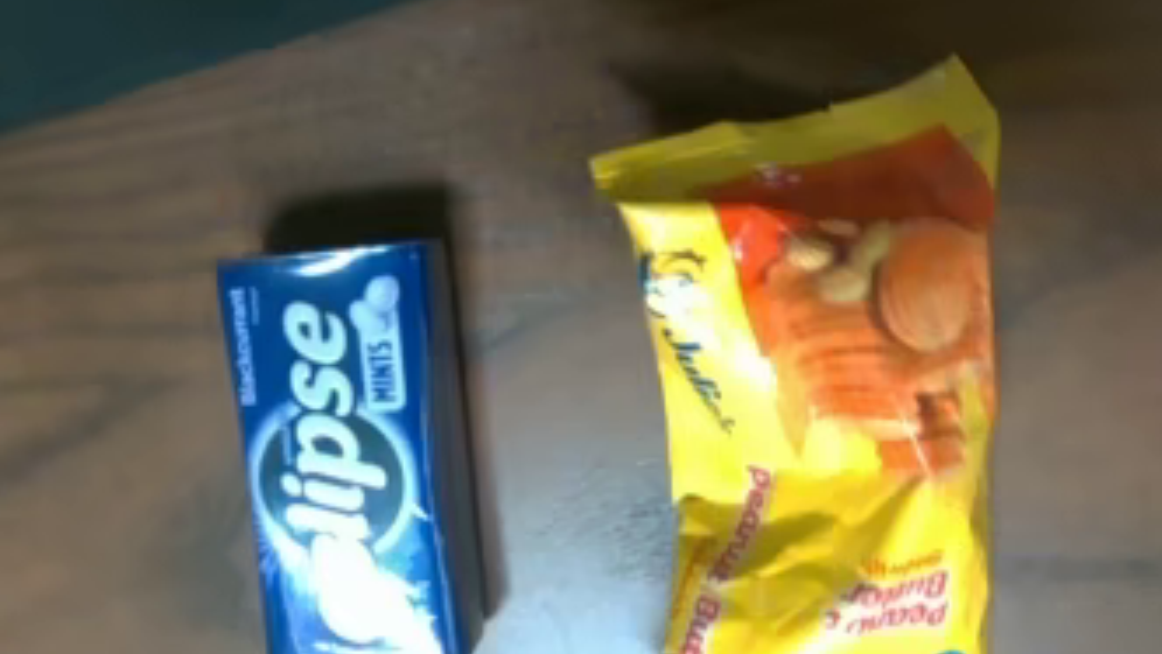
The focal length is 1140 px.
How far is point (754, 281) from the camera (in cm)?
17.1
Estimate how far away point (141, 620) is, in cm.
24.5
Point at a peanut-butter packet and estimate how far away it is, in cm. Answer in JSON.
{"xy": [813, 222], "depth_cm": 16.8}
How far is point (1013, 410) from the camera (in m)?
0.19
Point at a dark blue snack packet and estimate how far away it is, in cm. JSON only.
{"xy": [337, 316], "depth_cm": 19.6}
